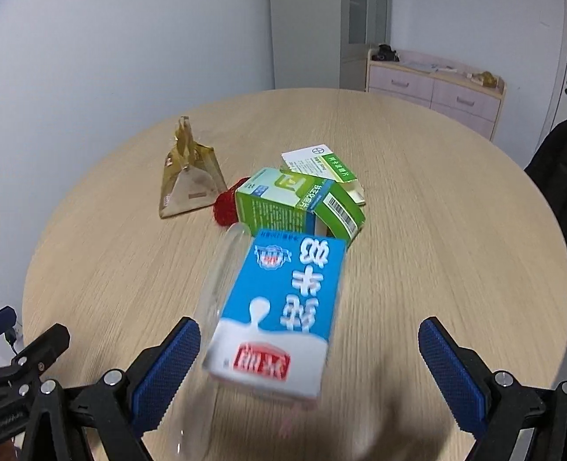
Need to know the nearer one: point <98, 268> or point <266, 20>.
point <98, 268>
Depth-wise, point <528, 134> or point <406, 332>: which comes first?
point <406, 332>
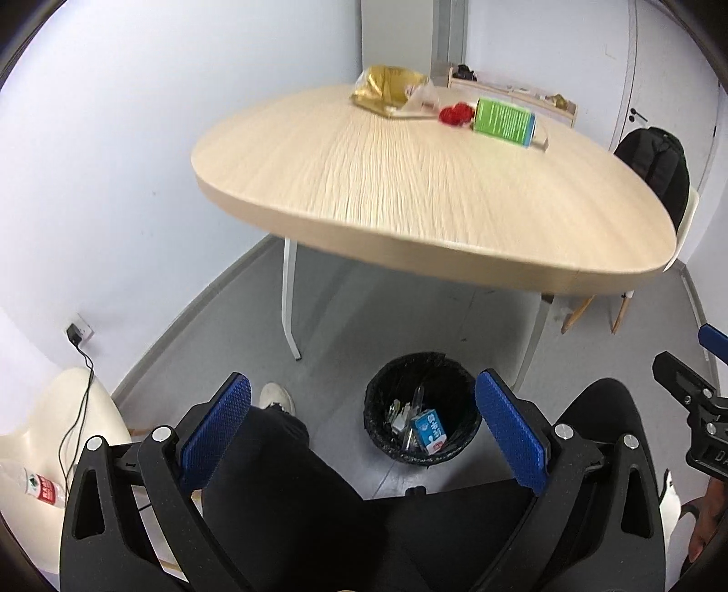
Need to know the nearer one: point <310, 273> or point <495, 145>.
point <495, 145>
Depth-wise, point <492, 355> or point <592, 246>: which comes first?
point <592, 246>
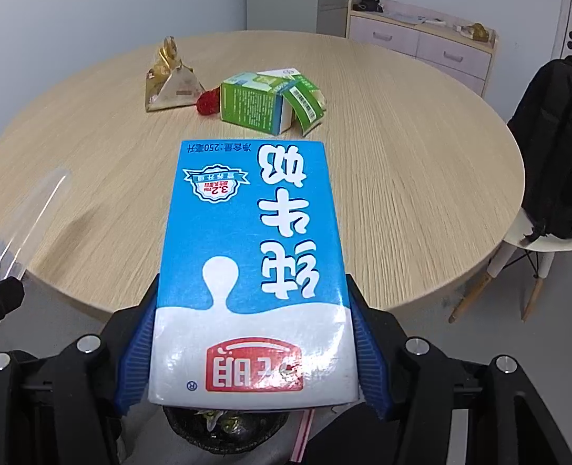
Need to know the nearer one: point <407, 131> or point <298, 3>.
point <407, 131>
Depth-wise, point <170, 343> or point <265, 431>: which comes first?
point <170, 343>
